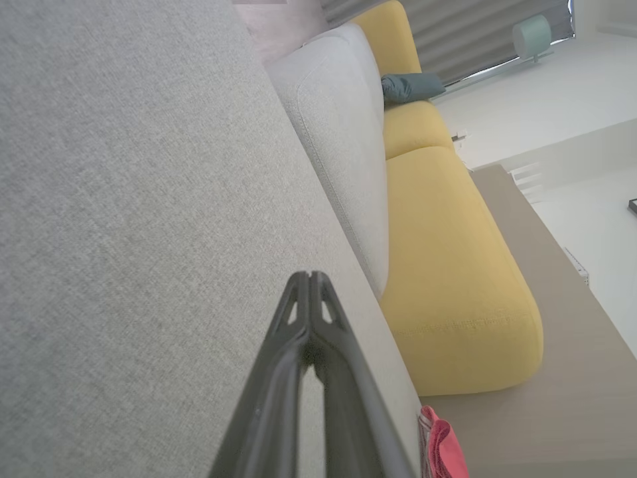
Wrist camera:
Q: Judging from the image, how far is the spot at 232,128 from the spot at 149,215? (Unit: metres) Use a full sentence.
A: The straight-line distance between the spot at 232,128 and the spot at 149,215 is 0.122 metres.
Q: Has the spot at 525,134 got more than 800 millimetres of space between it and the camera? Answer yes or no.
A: Yes
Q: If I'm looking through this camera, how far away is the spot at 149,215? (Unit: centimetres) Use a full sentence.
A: The spot at 149,215 has a depth from the camera of 16.3 centimetres.
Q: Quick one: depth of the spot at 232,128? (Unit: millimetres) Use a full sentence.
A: Measured from the camera, the spot at 232,128 is 257 millimetres away.
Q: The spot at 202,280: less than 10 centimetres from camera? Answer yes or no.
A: No
